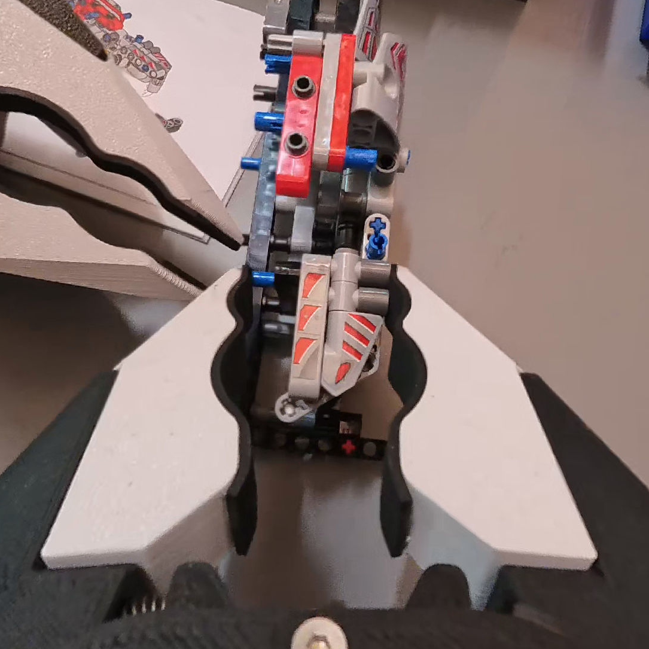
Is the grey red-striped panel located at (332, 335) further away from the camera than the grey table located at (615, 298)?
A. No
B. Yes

A. No

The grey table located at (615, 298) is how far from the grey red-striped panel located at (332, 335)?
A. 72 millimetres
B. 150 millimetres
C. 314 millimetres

B. 150 millimetres

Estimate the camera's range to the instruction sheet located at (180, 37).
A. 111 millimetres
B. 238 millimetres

B. 238 millimetres

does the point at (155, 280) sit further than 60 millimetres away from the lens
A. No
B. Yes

B. Yes

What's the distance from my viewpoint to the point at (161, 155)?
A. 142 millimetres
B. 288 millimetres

A. 142 millimetres

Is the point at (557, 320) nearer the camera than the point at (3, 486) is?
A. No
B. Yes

A. No

